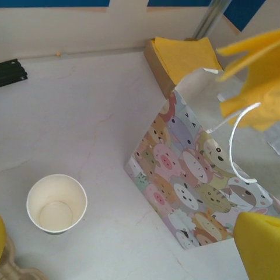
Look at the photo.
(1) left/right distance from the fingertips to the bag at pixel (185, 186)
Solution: Right 11 centimetres
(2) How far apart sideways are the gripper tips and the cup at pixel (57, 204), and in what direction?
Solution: Left 11 centimetres
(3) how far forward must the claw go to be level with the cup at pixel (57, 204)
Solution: 27 centimetres
